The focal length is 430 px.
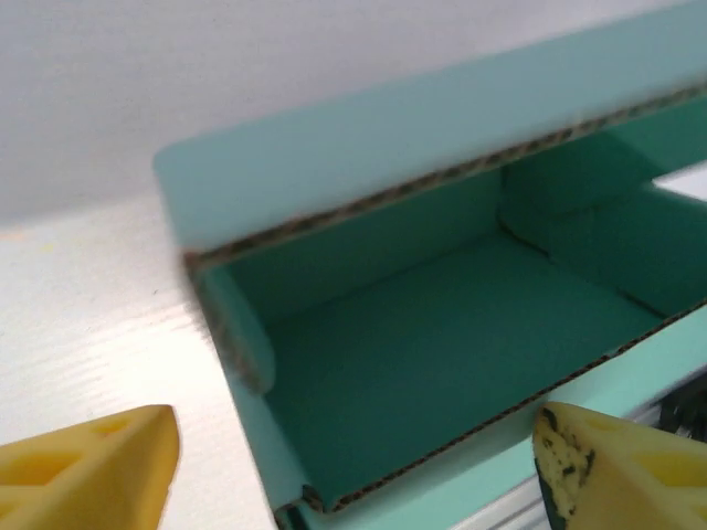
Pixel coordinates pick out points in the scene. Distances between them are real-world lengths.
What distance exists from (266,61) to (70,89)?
6.0 centimetres

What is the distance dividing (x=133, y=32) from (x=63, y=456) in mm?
117

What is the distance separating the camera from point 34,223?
0.434 feet

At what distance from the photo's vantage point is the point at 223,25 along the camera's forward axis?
0.137 meters

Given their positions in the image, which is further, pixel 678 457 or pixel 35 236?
pixel 35 236

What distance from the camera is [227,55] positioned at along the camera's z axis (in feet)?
0.459

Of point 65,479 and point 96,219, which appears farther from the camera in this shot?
point 96,219

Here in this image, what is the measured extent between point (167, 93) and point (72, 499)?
0.117 metres

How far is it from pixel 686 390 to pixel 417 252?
309 millimetres

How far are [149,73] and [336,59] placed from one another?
0.206 feet

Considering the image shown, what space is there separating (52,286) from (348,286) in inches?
4.03

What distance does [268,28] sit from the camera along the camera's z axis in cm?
14.2

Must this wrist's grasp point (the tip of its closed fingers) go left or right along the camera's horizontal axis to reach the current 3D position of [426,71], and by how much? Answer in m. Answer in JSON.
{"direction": "right", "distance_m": 0.028}

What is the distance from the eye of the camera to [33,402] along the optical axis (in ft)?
0.486

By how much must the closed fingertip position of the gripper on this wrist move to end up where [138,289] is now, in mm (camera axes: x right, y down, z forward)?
(-76, -26, 58)

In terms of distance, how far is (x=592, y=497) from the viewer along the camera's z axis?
7.1cm

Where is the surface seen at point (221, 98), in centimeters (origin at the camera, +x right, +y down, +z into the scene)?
(-4.3, -5.5, 14.3)

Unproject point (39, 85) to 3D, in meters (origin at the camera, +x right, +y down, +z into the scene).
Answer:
(-0.089, -0.051, 0.123)

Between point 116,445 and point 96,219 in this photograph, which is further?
point 96,219

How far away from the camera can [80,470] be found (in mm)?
65

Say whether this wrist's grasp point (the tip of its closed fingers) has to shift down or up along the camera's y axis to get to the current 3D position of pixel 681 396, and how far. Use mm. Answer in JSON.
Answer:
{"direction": "down", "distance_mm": 70}

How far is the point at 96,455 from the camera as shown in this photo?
6.9cm

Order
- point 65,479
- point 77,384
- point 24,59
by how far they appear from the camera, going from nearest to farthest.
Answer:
point 65,479, point 24,59, point 77,384

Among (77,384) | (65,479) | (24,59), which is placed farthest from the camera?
(77,384)

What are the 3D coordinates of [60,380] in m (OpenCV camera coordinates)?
(-0.101, 0.040, 0.150)

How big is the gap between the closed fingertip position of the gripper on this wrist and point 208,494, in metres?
0.134

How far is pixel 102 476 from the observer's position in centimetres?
6.8
